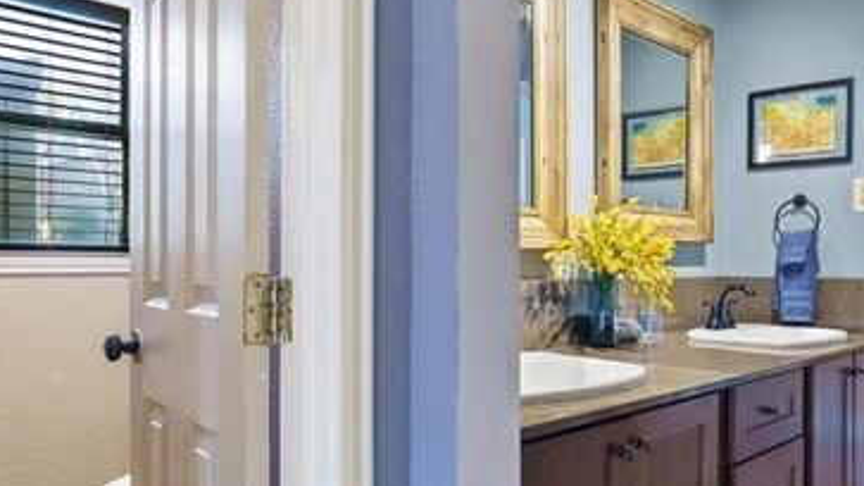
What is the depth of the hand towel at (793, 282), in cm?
253.5
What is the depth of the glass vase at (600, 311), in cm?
199.3
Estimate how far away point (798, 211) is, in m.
2.621
